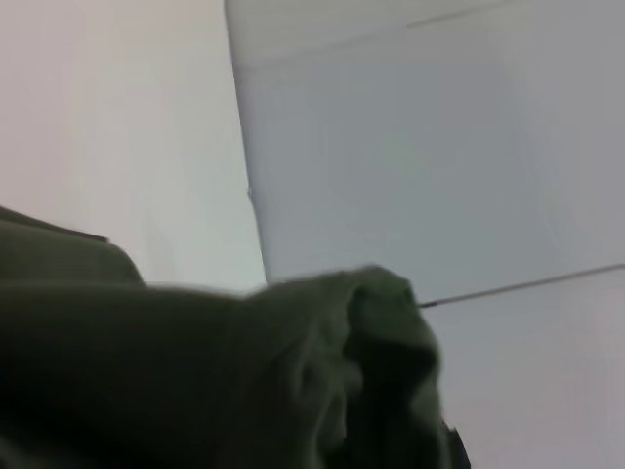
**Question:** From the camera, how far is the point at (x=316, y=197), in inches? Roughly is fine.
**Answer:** 28 in

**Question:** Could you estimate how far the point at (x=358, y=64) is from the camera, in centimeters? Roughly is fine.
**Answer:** 76 cm

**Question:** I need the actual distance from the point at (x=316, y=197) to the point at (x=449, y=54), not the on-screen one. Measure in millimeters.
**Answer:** 245 mm

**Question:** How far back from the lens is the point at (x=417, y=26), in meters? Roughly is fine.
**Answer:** 0.76 m

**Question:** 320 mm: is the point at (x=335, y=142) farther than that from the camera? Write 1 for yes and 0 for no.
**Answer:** 1

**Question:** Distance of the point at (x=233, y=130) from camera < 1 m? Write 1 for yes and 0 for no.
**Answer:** 1

